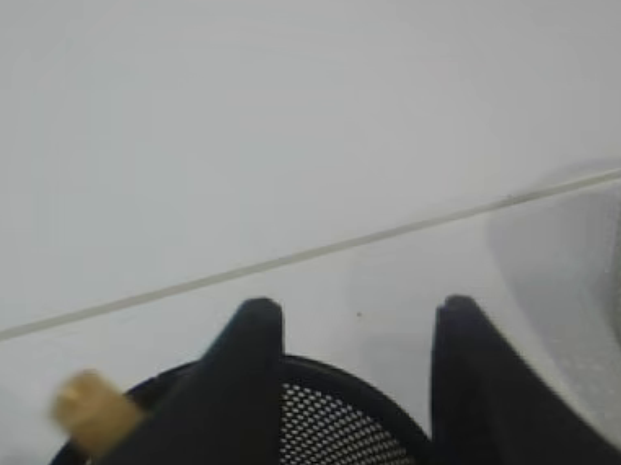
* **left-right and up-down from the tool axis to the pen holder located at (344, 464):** left 0.2 cm and down 5.6 cm
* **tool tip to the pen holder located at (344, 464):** 6.8 cm
